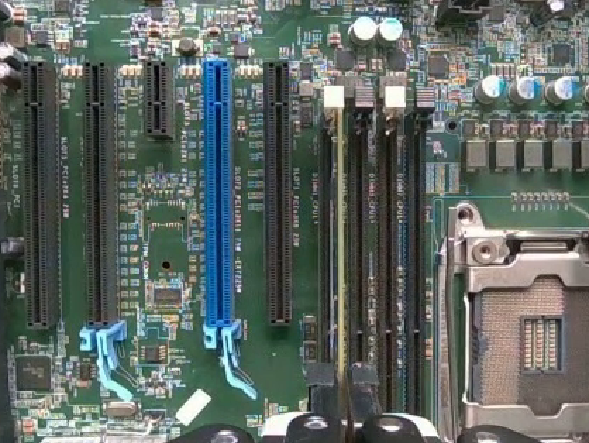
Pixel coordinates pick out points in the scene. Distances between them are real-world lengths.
Estimate the distance that separates the spot at <543, 44> and the spot at <468, 68>.
Answer: Somewhere around 1.2 in.
Work out whether the spot at <90, 102> or the spot at <507, 442> is the more distant one.
Answer: That would be the spot at <90, 102>.
distance the spot at <488, 35> and the spot at <399, 343>
Answer: Best guess: 4.6 in.
In three-dimensional space, how far apart are the spot at <507, 442> and the spot at <90, 102>?
Answer: I'd say 6.4 in.
distance camera the spot at <399, 343>
Answer: It's 8.0 in away.
Tell me the distance from the camera to the spot at <283, 172>.
Answer: Approximately 7.8 in.
How much distance separates the camera from the spot at <468, 68>?
Answer: Somewhere near 7.9 in.
